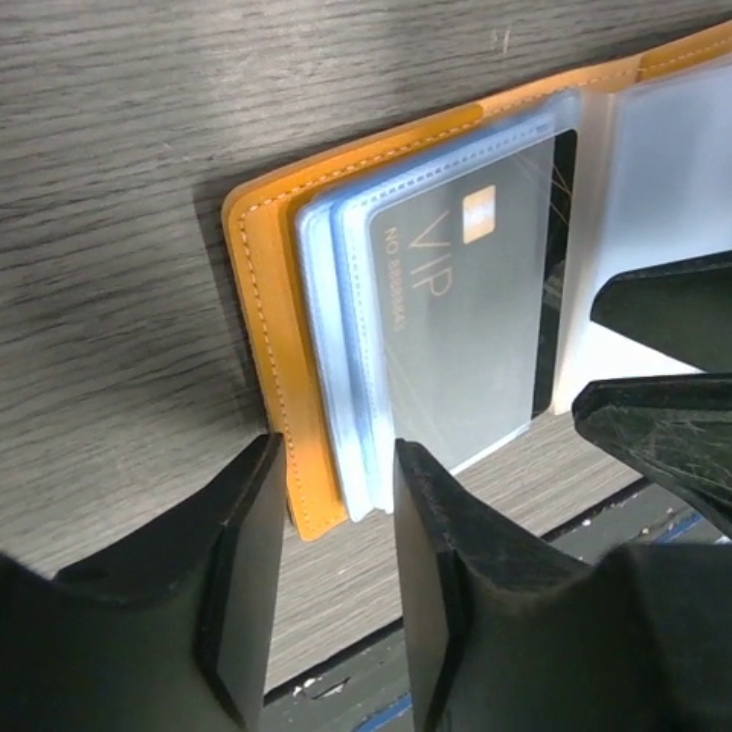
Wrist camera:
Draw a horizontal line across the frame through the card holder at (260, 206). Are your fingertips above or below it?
below
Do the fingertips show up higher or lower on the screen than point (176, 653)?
higher
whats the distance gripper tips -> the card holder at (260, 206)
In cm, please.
5.9 cm
